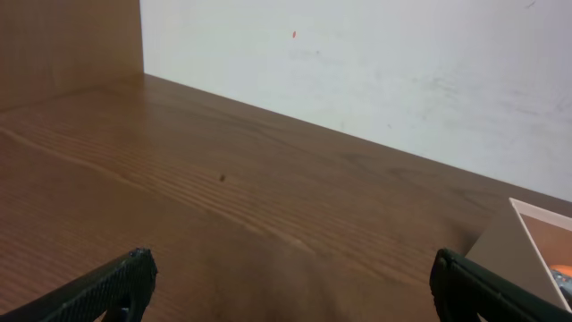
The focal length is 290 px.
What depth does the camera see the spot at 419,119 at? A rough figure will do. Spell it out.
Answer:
Five hundred sixty-two millimetres.
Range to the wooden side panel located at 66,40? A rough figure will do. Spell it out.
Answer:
Five hundred four millimetres.
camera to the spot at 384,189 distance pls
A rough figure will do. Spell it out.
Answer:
Four hundred sixty-seven millimetres.
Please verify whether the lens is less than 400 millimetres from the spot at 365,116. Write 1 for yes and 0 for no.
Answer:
0
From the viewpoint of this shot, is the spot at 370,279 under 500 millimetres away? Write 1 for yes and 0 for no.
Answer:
1
